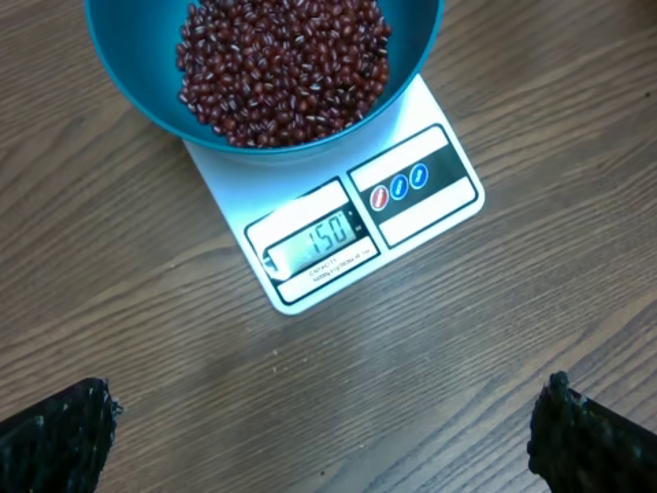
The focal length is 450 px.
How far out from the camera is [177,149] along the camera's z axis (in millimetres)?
301

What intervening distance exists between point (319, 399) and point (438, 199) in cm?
14.7

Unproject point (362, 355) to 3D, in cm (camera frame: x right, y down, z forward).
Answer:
(2.1, 7.0, 28.6)

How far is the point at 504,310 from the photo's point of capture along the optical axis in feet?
0.949

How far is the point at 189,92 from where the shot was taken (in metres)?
0.254

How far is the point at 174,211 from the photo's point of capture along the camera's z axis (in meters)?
0.296

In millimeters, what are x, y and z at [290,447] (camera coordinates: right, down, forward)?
(-24, 126, 279)

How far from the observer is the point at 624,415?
0.282 metres

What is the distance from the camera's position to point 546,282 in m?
0.291

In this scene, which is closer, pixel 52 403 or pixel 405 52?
pixel 52 403

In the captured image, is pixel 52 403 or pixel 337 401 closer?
pixel 52 403

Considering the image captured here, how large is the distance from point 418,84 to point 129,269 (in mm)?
222

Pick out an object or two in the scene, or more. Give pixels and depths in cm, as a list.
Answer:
- display (322,243): 27.6 cm
- blue bowl (137,95): 20.5 cm
- white scale (440,192): 28.1 cm
- beans (281,62): 25.1 cm

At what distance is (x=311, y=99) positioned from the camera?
0.247 m

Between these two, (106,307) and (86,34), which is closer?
(106,307)

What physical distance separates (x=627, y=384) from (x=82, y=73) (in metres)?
0.421

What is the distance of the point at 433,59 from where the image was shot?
30.9 cm
